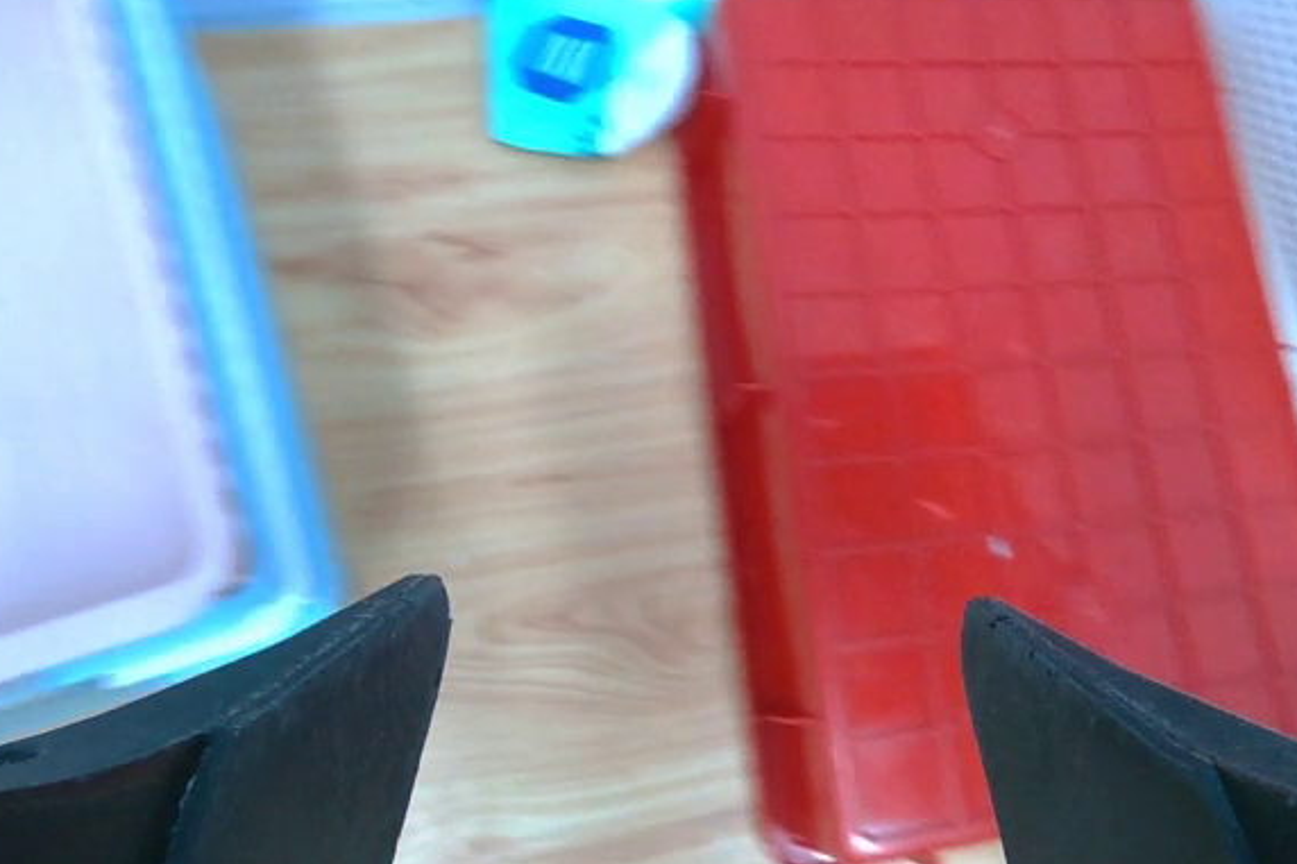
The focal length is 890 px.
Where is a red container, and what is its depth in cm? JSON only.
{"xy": [987, 402], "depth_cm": 39.6}
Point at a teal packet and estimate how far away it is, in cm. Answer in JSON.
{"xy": [574, 51], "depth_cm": 45.2}
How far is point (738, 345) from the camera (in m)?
0.42
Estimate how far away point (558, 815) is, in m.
0.40
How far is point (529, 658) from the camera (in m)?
0.42
